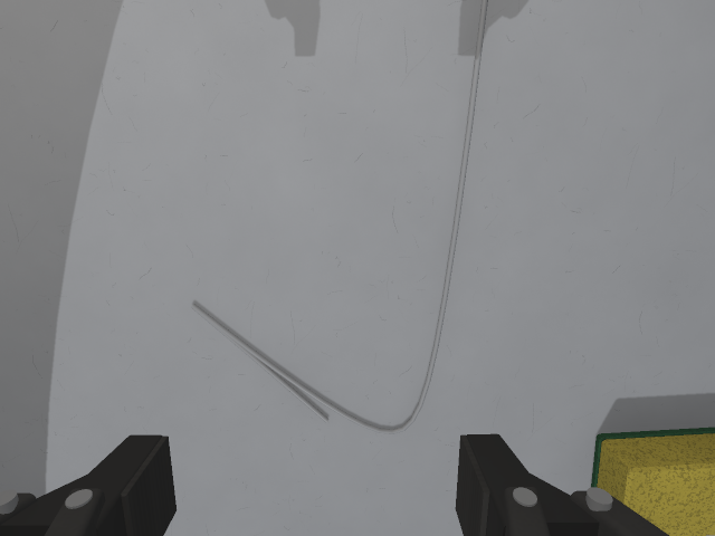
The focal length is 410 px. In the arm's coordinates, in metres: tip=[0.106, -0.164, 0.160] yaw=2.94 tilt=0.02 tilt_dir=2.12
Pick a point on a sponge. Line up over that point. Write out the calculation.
Sponge: at (661, 476)
Where the gripper would land: (335, 288)
Gap right in the picture ≈ 0.213 m
Gap up in the picture ≈ -0.119 m
Picture right, in the arm's axes = (cos(yaw), sin(yaw)) = (cos(2.94), sin(2.94)) = (-0.980, 0.200)
Picture up, in the arm's axes = (-sin(yaw), cos(yaw)) = (-0.200, -0.980)
Move = gap right * picture right + gap up * picture up = 0.213 * (-0.980, 0.200) + (-0.119) * (-0.200, -0.980) = (-0.185, 0.159) m
Goal = tip + move = (0.106, -0.164) + (-0.185, 0.159) = (-0.079, -0.005) m
Length of the move = sqrt((-0.185)^2 + 0.159^2) = 0.244 m
Lined up already (within 0.02 m)? 0.244 >= 0.02, so no
